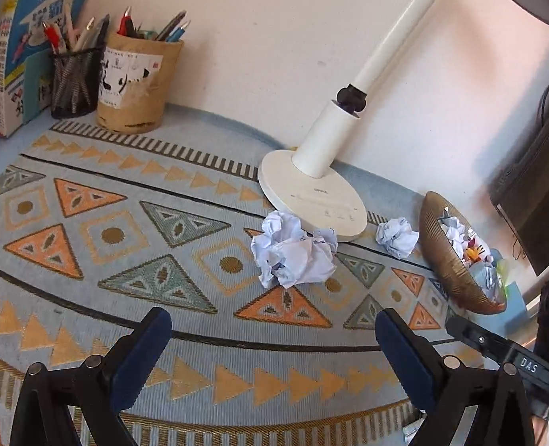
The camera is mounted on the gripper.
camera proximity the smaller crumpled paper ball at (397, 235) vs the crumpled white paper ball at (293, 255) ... The crumpled white paper ball.
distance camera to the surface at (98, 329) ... 0.11 meters.
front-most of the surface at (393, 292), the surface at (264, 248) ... The surface at (264, 248).
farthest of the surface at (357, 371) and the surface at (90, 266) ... The surface at (357, 371).
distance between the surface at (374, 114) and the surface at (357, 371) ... 0.35 meters.
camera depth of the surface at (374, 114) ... 0.33 meters.
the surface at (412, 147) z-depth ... 0.37 meters.
